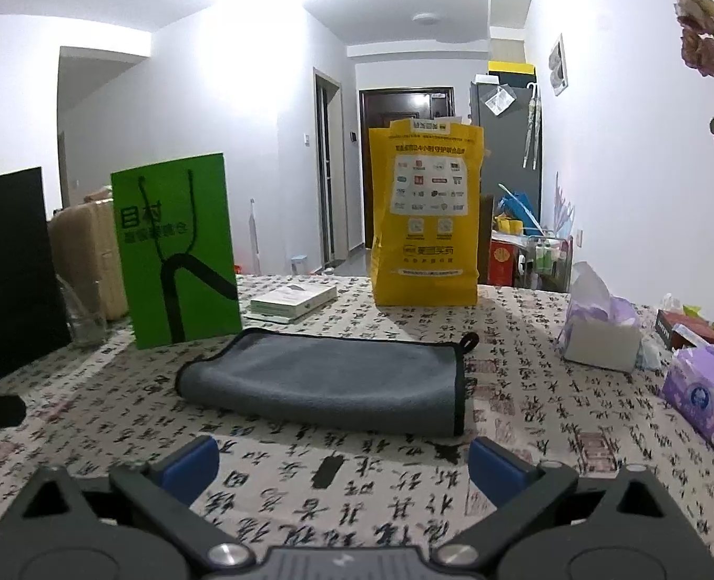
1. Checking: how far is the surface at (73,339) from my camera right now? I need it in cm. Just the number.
56.7
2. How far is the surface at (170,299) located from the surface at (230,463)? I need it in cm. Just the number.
31.8
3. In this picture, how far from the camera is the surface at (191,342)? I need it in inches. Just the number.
21.3
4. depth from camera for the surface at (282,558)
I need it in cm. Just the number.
4.8
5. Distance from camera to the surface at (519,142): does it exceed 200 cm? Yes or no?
yes
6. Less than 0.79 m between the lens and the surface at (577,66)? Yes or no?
no
